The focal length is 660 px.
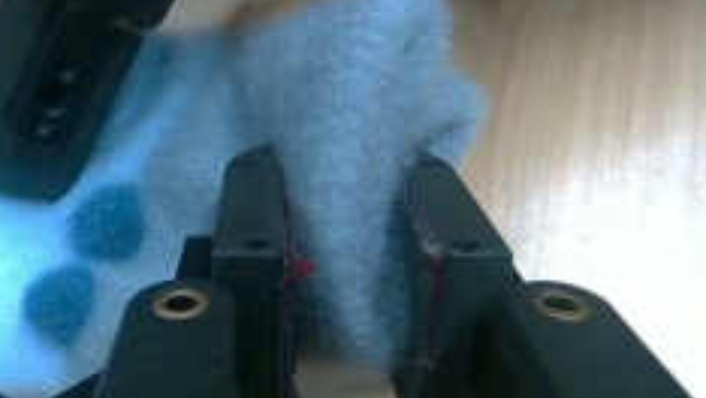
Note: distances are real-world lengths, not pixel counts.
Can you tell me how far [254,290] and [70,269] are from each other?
3.6cm

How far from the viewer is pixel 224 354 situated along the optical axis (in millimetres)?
61

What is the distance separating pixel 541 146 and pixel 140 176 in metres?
0.090

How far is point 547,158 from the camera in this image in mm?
148

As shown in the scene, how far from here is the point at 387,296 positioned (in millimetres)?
86

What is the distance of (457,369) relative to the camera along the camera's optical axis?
0.080 metres

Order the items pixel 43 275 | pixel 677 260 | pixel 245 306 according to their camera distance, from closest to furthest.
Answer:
pixel 245 306 → pixel 43 275 → pixel 677 260

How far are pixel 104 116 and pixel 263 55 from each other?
1.05 inches

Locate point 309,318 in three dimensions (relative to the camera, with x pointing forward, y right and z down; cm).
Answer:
(8.6, -0.6, 1.5)

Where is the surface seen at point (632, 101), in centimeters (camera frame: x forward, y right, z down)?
(15.6, 6.2, -2.2)

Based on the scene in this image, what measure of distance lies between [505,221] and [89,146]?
0.085m

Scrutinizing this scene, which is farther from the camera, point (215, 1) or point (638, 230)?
point (215, 1)

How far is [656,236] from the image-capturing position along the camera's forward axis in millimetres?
140

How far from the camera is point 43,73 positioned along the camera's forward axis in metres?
0.097

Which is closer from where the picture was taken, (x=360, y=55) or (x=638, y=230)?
(x=360, y=55)

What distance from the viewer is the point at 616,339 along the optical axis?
0.068 m

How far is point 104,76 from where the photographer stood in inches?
4.03

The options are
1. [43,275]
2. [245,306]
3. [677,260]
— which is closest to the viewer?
[245,306]

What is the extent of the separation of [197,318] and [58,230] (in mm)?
43

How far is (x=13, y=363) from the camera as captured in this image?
9.0 centimetres

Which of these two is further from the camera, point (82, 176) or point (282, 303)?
point (82, 176)

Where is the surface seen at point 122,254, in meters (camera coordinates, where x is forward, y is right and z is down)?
(0.094, -0.034, 0.008)

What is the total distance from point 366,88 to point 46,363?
0.060 meters
